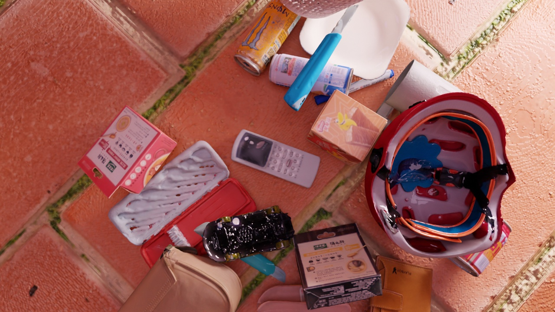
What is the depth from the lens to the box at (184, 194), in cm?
65.4
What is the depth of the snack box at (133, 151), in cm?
64.3
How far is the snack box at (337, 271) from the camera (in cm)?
62.3
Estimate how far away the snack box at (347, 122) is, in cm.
64.7
